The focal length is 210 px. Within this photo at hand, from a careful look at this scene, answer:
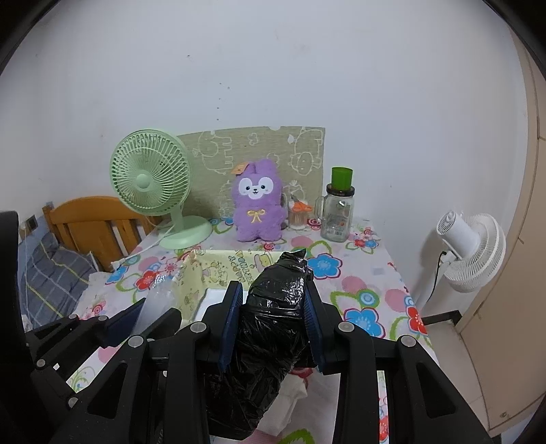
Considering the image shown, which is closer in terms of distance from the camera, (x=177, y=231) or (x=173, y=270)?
(x=173, y=270)

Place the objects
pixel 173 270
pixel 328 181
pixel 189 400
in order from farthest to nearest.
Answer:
pixel 328 181
pixel 173 270
pixel 189 400

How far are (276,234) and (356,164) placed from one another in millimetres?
318

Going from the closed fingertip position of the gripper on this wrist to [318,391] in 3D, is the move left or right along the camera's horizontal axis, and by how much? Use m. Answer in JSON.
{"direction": "right", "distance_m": 0.063}

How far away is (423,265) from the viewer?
0.727 metres

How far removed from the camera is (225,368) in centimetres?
6.3

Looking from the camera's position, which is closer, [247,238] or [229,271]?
[229,271]

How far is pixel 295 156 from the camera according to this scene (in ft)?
1.881

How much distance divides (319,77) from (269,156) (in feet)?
0.918

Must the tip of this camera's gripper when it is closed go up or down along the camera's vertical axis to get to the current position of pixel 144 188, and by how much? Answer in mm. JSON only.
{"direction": "up", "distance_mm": 138}

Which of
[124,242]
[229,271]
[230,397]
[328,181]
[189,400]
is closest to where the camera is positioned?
[189,400]

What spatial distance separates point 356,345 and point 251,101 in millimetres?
603

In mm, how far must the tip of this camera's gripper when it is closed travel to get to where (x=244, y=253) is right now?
225

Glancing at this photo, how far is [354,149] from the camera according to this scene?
0.544 m

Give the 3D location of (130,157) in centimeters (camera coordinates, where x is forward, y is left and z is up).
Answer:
(36.6, 31.2, 16.8)

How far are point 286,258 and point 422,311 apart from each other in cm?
124.3

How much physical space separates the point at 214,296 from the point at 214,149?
0.425 metres

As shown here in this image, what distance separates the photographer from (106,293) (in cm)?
37.6

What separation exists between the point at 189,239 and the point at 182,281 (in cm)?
26.7

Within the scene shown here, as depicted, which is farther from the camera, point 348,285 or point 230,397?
point 348,285

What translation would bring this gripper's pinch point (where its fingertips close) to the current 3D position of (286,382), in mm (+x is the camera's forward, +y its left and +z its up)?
(90, -18, -153)

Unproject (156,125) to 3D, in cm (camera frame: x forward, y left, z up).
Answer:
(53.4, 36.8, 34.8)

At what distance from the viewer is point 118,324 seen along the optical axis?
0.104 m

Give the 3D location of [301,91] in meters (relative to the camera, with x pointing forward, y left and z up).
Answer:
(0.474, -0.083, 0.390)

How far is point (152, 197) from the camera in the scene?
42.1 centimetres

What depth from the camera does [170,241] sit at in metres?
0.541

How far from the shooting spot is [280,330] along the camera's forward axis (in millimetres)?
98
